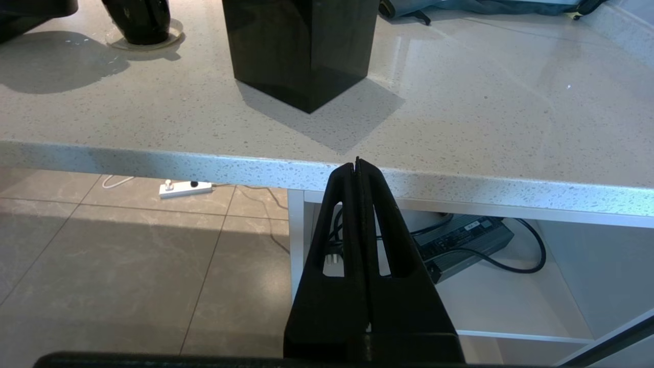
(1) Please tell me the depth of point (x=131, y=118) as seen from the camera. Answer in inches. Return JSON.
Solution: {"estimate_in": 14.2}
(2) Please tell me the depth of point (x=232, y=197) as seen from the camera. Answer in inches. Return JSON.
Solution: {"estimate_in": 54.2}
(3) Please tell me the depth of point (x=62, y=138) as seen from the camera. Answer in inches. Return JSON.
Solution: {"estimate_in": 13.0}
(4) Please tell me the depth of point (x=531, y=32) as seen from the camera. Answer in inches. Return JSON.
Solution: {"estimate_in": 24.3}
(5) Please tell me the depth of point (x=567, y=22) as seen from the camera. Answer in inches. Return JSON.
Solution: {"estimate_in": 26.4}
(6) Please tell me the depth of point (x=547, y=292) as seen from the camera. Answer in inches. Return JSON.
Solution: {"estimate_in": 25.8}
